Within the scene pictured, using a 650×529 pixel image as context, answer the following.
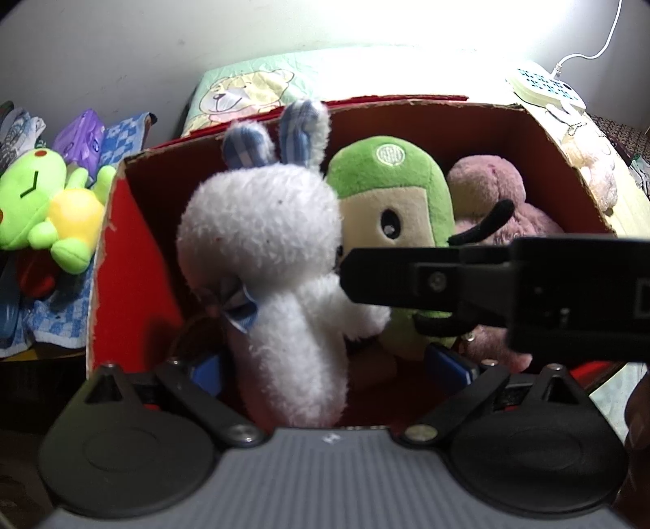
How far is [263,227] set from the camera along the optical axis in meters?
0.108

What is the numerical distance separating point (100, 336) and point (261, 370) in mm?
82

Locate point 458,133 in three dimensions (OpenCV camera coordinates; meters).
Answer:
(0.092, -0.102, 0.194)

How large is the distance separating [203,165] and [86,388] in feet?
0.485

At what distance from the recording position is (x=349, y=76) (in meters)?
0.410

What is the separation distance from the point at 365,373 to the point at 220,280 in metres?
0.117

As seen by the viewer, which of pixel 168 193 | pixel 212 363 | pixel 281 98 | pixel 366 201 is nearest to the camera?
pixel 212 363

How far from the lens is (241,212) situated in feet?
0.352

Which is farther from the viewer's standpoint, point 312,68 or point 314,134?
point 312,68

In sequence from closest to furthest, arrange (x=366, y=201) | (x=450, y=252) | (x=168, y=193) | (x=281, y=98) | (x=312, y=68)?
(x=450, y=252) → (x=366, y=201) → (x=168, y=193) → (x=281, y=98) → (x=312, y=68)

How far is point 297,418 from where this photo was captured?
0.327 feet

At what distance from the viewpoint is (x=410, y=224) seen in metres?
0.142

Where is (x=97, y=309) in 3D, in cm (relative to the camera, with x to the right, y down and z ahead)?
(-11.2, 1.8, 11.0)

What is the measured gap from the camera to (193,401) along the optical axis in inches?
2.77

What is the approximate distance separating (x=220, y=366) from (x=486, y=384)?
99 mm

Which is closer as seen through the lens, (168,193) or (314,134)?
(314,134)

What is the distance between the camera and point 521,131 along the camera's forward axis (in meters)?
0.185

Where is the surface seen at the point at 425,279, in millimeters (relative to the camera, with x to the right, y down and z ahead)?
(23, 2, 75)

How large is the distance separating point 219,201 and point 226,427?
8.2 centimetres

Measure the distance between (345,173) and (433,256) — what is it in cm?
8.9

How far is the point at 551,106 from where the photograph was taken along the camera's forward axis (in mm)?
303

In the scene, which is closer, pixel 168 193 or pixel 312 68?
pixel 168 193

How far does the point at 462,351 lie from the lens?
6.64 inches
